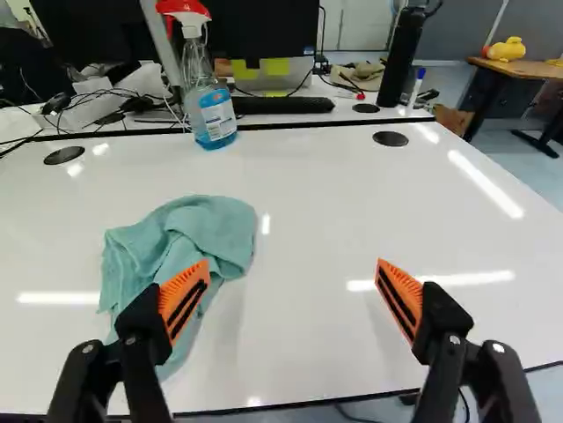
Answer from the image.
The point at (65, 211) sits 35.1 cm from the camera.
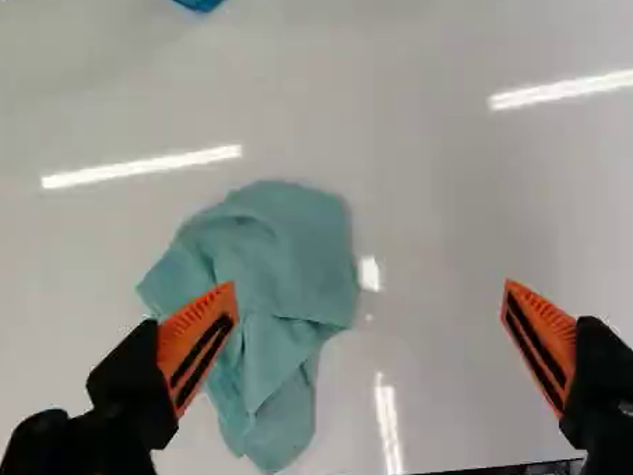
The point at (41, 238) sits 40.8 cm from the camera.
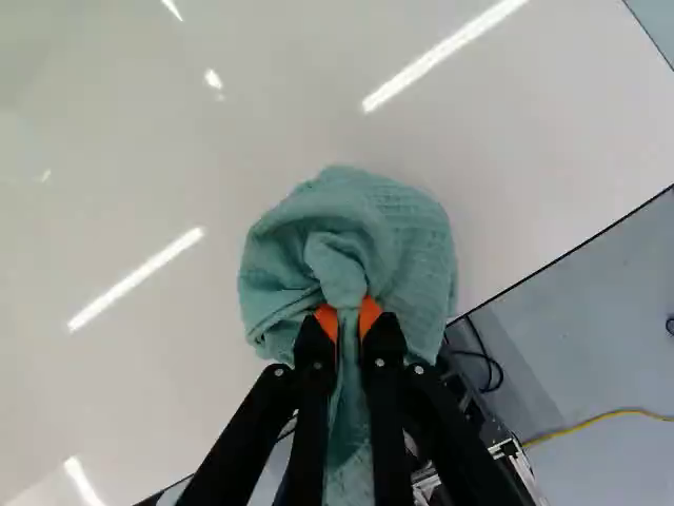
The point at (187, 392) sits 23.4 cm from the camera.
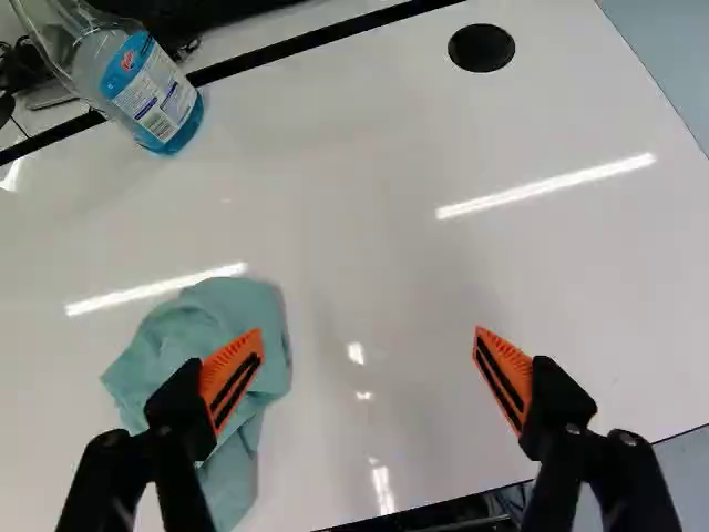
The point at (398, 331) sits 28.5 cm from the camera.
